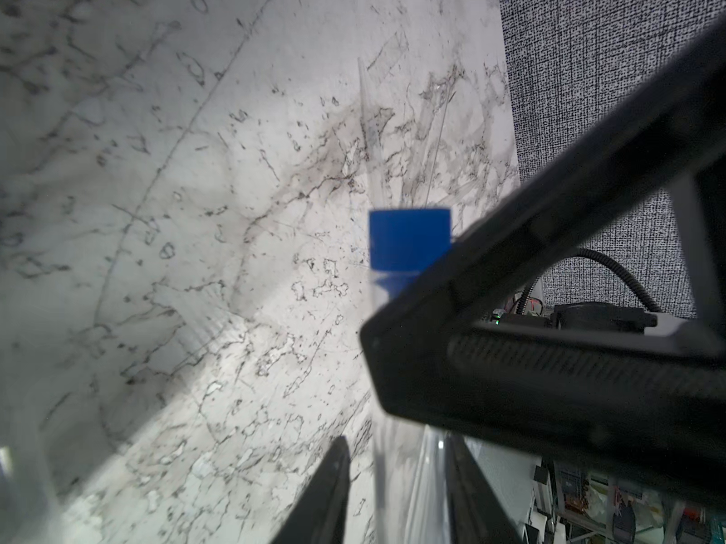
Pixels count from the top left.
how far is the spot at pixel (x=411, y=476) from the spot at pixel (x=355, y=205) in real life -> 0.19 metres.
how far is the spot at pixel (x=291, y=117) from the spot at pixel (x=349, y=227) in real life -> 0.06 metres.
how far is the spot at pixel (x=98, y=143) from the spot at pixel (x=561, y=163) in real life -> 0.12 metres.
